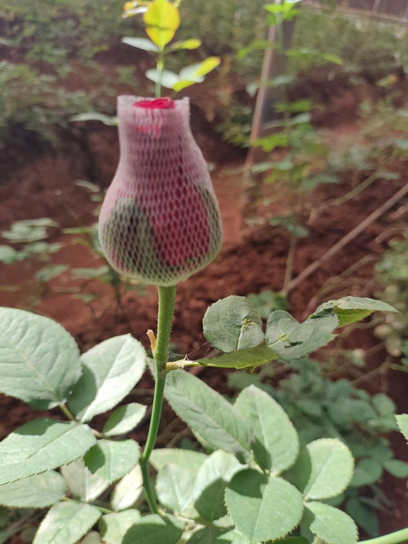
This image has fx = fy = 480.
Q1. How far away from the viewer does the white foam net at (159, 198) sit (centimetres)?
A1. 18.4 centimetres or so.

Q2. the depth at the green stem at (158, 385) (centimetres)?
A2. Maybe 21.8 centimetres.

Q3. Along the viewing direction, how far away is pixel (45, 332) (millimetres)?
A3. 243 millimetres, roughly.

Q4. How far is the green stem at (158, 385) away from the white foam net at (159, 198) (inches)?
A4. approx 3.4 inches

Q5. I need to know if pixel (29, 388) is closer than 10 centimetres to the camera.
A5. No.

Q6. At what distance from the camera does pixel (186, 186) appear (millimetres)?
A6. Somewhere near 187 millimetres.

